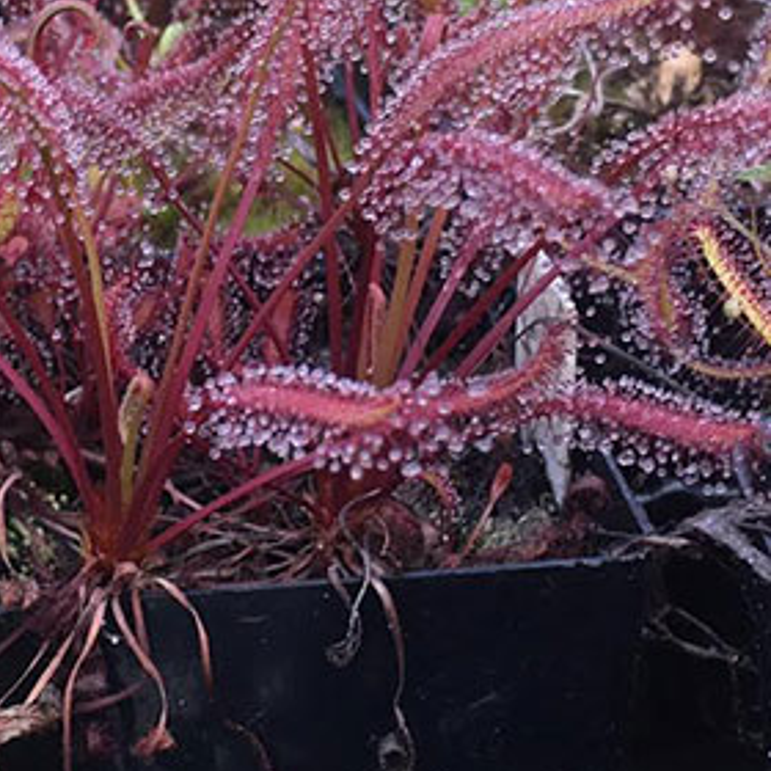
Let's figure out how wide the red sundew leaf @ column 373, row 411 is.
0.9 centimeters.

